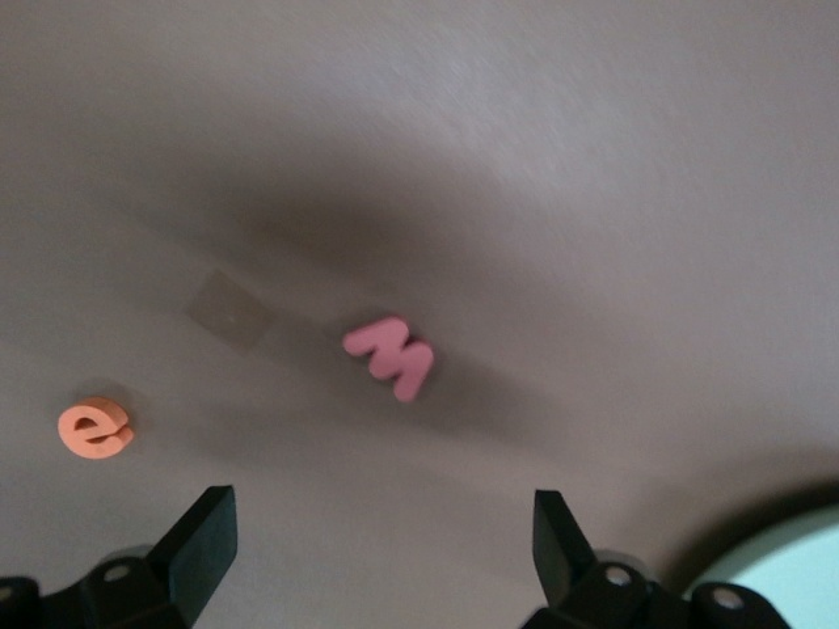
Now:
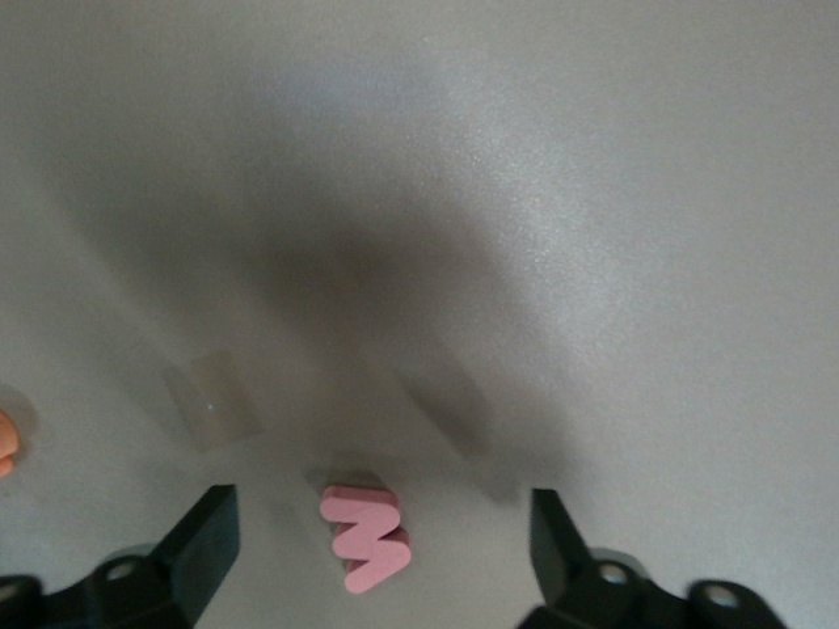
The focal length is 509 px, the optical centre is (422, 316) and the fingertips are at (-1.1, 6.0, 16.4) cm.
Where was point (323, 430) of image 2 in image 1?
[317, 292]
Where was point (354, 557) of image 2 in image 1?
[390, 374]
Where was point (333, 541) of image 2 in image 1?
[368, 369]
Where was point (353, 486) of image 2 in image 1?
[363, 323]
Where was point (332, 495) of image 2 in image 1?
[350, 336]
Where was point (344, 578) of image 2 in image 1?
[391, 392]
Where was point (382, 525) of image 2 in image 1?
[397, 339]
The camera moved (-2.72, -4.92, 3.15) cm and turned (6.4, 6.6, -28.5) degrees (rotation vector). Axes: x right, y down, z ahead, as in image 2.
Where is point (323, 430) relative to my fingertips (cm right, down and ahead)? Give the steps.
In image 1: (317, 292)
Lens distortion: small
Corrected for the turn = (317, 292) rotated by (-6.4, -6.6, 28.5) degrees = (268, 284)
Disparity in y = 284 - 430 = -146 px
Pixels from centre = 284 - 316 = -32 px
Depth = (focal length × move down - pixels from centre × move ahead) / disparity = (509 × (-4.92) - (-32) × 3.15) / (-146) = (-2504.28 - (-100.8)) / (-146) = -2403.48 / (-146) = 16.5 cm
Right of the camera = (x - centre x) × depth / focal length = (323 - 422) × 16.5 / 509 = -3.2 cm
Down from the camera = (y - centre y) × depth / focal length = (430 - 316) × 16.5 / 509 = 3.7 cm
Offset = (right, down, depth) - fingertips = (-3.2, 3.7, 16.5) - (-1.1, 6.0, 16.4) = (-2.1, -2.3, 0.1) cm
Between the fingers? no
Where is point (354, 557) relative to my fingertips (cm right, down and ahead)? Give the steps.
In image 1: (390, 374)
Lens distortion: small
Corrected for the turn = (390, 374) rotated by (-6.4, -6.6, 28.5) degrees = (293, 394)
Disparity in y = 394 - 557 = -163 px
Pixels from centre = 394 - 316 = 78 px
Depth = (focal length × move down - pixels from centre × move ahead) / disparity = (509 × (-4.92) - 78 × 3.15) / (-163) = (-2504.28 - 245.7) / (-163) = -2749.98 / (-163) = 16.9 cm
Right of the camera = (x - centre x) × depth / focal length = (354 - 422) × 16.9 / 509 = -2.3 cm
Down from the camera = (y - centre y) × depth / focal length = (557 - 316) × 16.9 / 509 = 8.0 cm
Offset = (right, down, depth) - fingertips = (-2.3, 8.0, 16.9) - (-1.1, 6.0, 16.4) = (-1.2, 2.0, 0.5) cm
Between the fingers? no
